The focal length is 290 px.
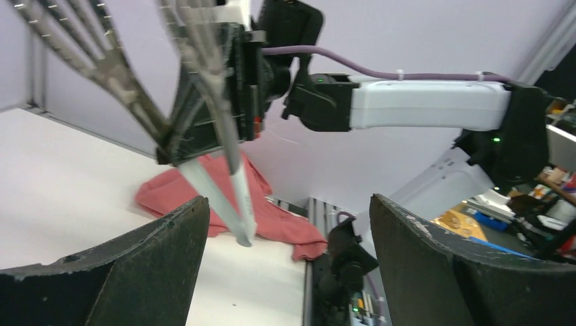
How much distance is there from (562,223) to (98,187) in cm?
409.5

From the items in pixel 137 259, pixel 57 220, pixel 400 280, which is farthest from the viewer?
pixel 57 220

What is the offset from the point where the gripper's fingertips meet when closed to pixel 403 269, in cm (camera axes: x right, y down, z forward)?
(4.1, 1.8, -4.7)

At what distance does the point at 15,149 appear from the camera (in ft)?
1.785

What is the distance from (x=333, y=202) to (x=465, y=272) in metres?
0.751

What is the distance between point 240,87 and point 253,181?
464 mm

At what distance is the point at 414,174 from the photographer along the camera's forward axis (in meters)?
0.757

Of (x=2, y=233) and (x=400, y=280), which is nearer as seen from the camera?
(x=400, y=280)

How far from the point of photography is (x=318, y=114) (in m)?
0.341

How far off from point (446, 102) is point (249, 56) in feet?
0.753

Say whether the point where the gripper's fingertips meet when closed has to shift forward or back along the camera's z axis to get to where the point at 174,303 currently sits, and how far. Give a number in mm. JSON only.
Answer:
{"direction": "back", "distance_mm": 47}

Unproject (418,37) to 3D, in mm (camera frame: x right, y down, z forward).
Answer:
(267, -271, 622)

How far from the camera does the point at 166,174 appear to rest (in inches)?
23.92

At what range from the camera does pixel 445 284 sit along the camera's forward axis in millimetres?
75

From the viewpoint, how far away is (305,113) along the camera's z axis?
13.45 inches

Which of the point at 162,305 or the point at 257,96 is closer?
the point at 162,305

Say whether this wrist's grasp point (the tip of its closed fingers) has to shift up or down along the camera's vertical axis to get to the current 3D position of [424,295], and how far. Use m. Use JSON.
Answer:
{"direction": "down", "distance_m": 0.021}

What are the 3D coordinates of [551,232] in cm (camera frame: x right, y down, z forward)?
(273.8, 72.8, 307.8)

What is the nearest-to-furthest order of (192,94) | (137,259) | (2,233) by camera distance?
(137,259)
(192,94)
(2,233)

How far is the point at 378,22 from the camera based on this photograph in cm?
61.3

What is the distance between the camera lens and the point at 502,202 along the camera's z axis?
1.212 metres

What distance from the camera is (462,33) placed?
2.019 ft

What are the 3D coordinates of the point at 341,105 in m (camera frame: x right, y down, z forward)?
(0.056, -0.067, 0.337)

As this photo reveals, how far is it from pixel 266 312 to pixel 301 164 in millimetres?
389

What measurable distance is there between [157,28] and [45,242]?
46.8 centimetres

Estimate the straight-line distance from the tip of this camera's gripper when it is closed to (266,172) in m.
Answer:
0.632

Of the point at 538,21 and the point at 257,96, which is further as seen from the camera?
the point at 538,21
